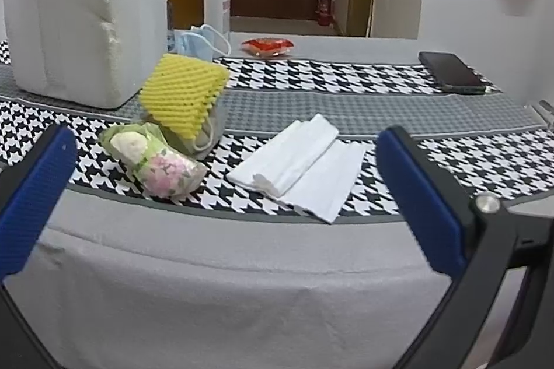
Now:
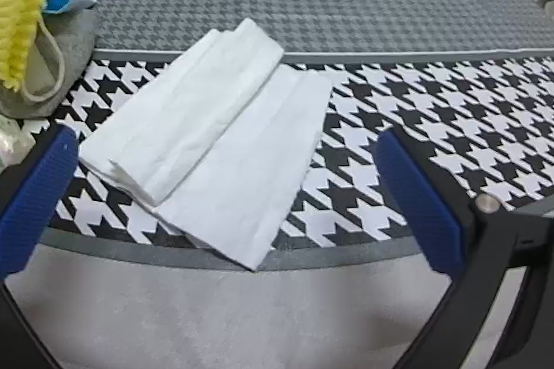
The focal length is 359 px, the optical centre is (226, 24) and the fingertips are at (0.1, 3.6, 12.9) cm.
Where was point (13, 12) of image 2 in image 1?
[200, 97]
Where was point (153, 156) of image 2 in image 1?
[278, 173]
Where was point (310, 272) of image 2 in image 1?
[360, 225]
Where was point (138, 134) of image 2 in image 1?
[268, 163]
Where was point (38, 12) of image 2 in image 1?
[215, 99]
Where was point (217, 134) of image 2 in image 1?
[307, 167]
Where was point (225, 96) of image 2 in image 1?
[309, 151]
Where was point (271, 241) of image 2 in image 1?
[337, 212]
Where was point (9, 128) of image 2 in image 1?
[190, 159]
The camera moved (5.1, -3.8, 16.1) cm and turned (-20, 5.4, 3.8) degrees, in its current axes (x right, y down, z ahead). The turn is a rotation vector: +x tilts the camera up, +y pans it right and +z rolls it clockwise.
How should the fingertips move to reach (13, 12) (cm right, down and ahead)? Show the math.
In image 1: (200, 97)
Lens distortion: too large to triangulate
Depth ~ 15.5 cm
Right of the camera ~ -10.5 cm
Down from the camera ~ -0.6 cm
From the fingertips = (right, down, depth) - fingertips = (-10.5, -0.6, 15.5) - (0.1, 3.6, 12.9) = (-10.6, -4.2, 2.6) cm
Between the fingers? no
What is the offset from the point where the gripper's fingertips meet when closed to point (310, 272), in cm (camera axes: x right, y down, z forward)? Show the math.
In image 1: (360, 225)
Lens distortion: large, but it has little effect on this depth
Corrected for the turn = (360, 225) rotated by (20, -5.4, -3.8) degrees = (317, 73)
Disparity in y = 73 - 272 = -199 px
Pixels from centre = 73 - 24 = 49 px
Depth = (focal length * move down - pixels from centre * move ahead) / disparity = (359 * (-3.8) - 49 * 16.1) / (-199) = (-1364.2 - 788.9) / (-199) = -2153.1 / (-199) = 10.8 cm
Right of the camera ~ 3.2 cm
Down from the camera ~ 9.3 cm
From the fingertips = (right, down, depth) - fingertips = (3.2, 9.3, 10.8) - (0.1, 3.6, 12.9) = (3.1, 5.7, -2.1) cm
Between the fingers? no
